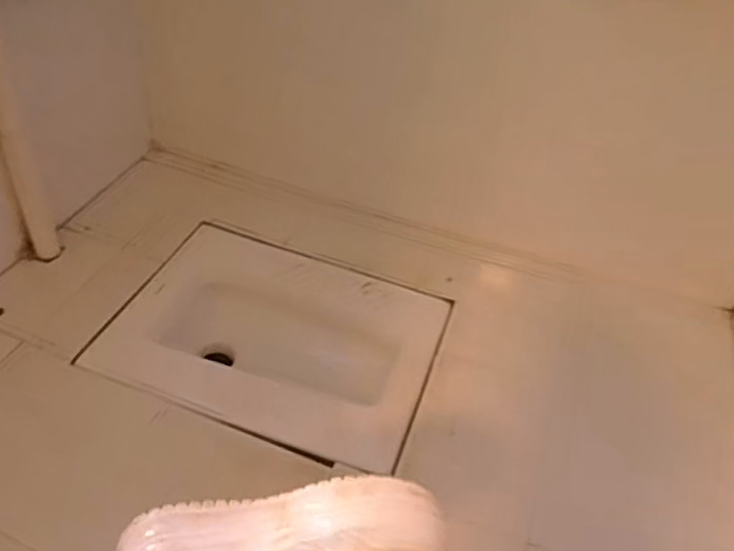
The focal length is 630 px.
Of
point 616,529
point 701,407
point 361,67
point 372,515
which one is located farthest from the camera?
point 361,67

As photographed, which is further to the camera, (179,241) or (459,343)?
(179,241)

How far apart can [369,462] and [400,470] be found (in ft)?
0.166

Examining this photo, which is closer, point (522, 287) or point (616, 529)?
point (616, 529)

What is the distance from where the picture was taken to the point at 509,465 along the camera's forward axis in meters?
1.042

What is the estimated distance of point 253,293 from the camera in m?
1.349

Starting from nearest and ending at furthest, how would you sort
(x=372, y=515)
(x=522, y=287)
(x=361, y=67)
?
1. (x=372, y=515)
2. (x=522, y=287)
3. (x=361, y=67)

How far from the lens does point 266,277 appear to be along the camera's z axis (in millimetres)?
1346

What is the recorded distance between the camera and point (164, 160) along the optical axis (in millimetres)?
1505

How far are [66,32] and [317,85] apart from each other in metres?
0.564

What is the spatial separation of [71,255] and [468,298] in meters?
0.831

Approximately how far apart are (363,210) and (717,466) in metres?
0.891

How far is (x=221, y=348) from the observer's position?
1347mm

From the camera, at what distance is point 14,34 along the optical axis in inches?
41.02

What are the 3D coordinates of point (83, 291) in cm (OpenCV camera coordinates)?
(-58.4, 3.2, 126.6)

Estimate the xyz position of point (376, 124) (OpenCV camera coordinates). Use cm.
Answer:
(2.2, -35.8, 151.0)

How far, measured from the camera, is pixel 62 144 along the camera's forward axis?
124.1 centimetres

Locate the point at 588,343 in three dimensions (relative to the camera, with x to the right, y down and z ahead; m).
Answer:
(0.432, 0.132, 1.274)

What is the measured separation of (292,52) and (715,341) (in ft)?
3.601

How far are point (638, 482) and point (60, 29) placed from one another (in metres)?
1.291

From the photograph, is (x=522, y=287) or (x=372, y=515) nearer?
(x=372, y=515)

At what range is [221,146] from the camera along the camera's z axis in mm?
1549

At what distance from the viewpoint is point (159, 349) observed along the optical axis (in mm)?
1146
